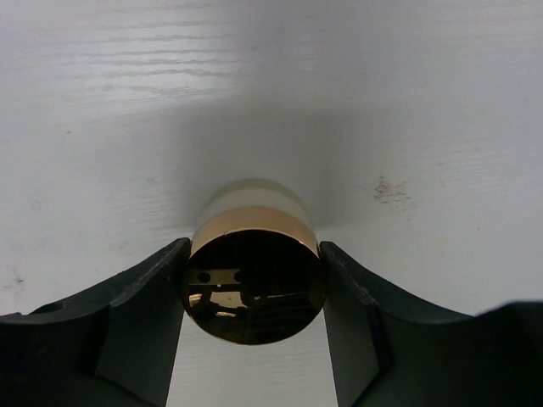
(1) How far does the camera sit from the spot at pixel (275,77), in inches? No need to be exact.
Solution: 5
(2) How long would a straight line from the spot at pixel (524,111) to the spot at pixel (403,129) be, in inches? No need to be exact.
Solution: 2
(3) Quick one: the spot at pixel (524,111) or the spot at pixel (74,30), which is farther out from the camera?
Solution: spot at pixel (524,111)
